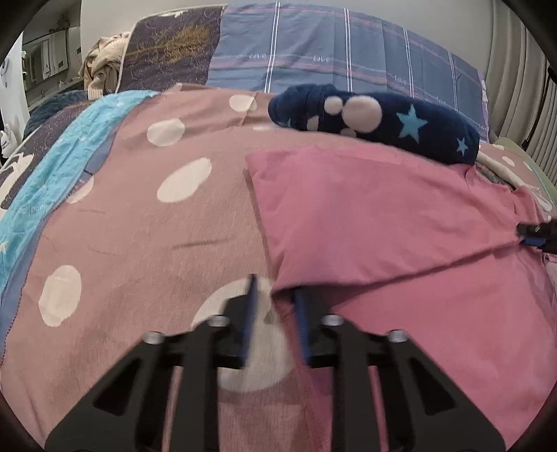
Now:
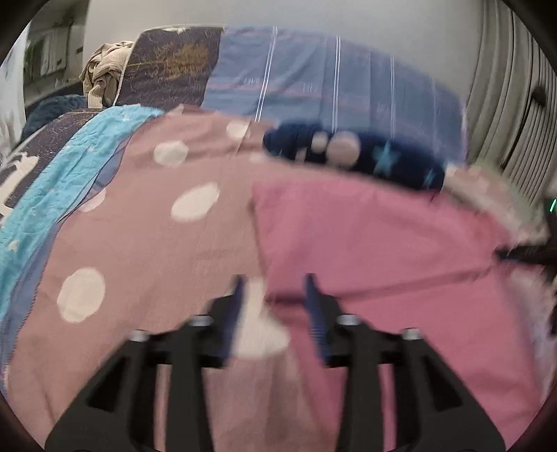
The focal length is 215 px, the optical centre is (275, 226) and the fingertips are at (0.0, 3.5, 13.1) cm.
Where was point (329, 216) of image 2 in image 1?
[348, 187]
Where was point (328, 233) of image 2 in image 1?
[347, 209]
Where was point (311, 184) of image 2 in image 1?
[324, 149]
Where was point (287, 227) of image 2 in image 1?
[291, 202]
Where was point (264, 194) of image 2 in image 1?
[263, 163]
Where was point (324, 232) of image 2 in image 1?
[341, 208]
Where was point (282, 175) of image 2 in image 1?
[289, 142]
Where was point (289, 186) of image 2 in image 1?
[297, 153]
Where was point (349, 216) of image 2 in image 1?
[373, 188]
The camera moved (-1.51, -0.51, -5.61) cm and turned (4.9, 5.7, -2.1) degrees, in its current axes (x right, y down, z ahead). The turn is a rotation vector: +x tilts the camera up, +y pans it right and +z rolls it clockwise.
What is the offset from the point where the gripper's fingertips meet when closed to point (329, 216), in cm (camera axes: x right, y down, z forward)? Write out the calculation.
Same point in image 1: (348, 187)
Lens distortion: small
Corrected for the turn = (348, 187) rotated by (-4.9, -5.7, 2.1) degrees = (325, 209)
Parallax in y = 209 − 216 = -7 px, too small to triangulate
Depth ≈ 25.3 cm
Right of the camera = (x − centre x) × depth ÷ focal length = (329 − 275) × 25.3 ÷ 215 = 6.4 cm
Down from the camera = (y − centre y) × depth ÷ focal length = (216 − 226) × 25.3 ÷ 215 = -1.2 cm
Offset = (right, down, depth) − fingertips = (6.4, -1.2, 25.3) − (0.0, 3.5, 13.1) = (6.4, -4.7, 12.2) cm
If I closed now, would that point be between the fingertips? no
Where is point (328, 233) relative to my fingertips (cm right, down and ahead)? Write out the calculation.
Same point in image 1: (347, 209)
Lens distortion: small
Corrected for the turn = (347, 209) rotated by (-4.9, -5.7, 2.1) degrees = (324, 230)
Parallax in x = 324 − 328 = -4 px, too small to triangulate
Depth ≈ 22.8 cm
Right of the camera ≈ 5.8 cm
Down from the camera ≈ 0.8 cm
Offset = (right, down, depth) − fingertips = (5.8, 0.8, 22.8) − (0.0, 3.5, 13.1) = (5.8, -2.7, 9.7) cm
If I closed now, would that point be between the fingertips? no
